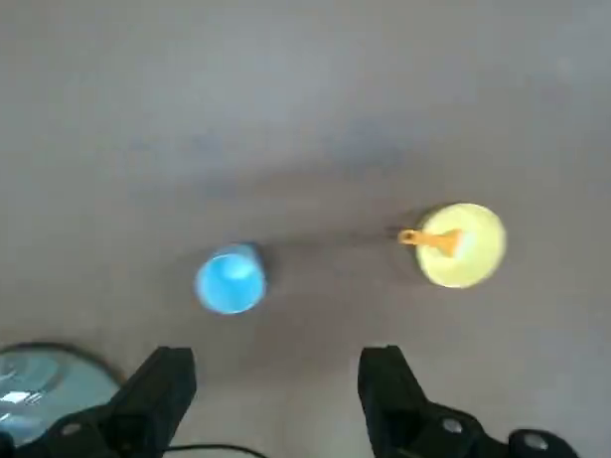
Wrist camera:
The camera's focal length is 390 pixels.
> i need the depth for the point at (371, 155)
Maybe 51.6 centimeters.
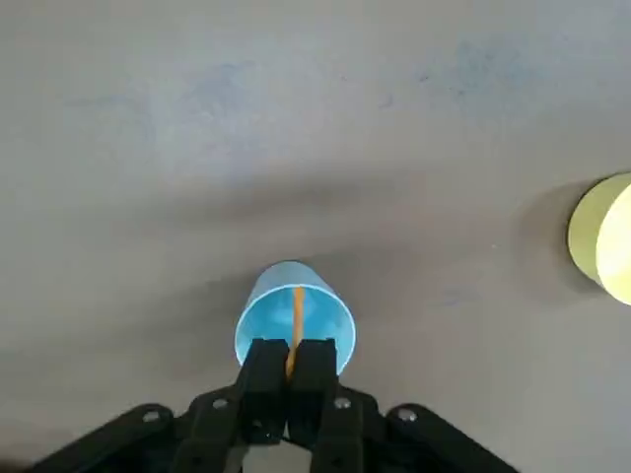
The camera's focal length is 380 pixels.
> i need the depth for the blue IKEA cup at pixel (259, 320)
Maybe 29.3 centimeters.
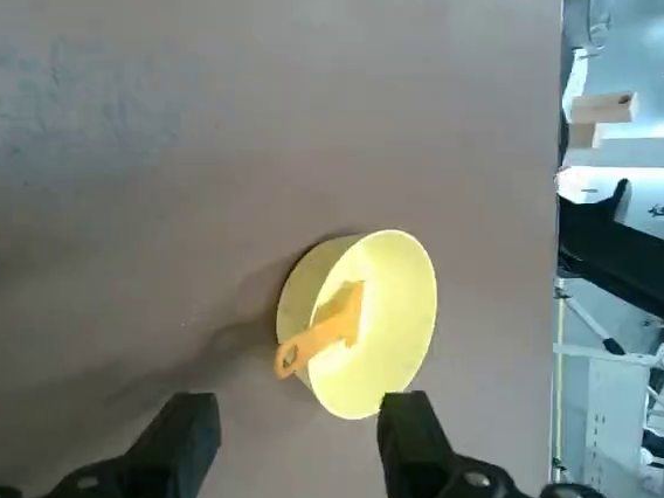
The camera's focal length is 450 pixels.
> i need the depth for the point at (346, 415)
Maybe 26.5 centimeters.
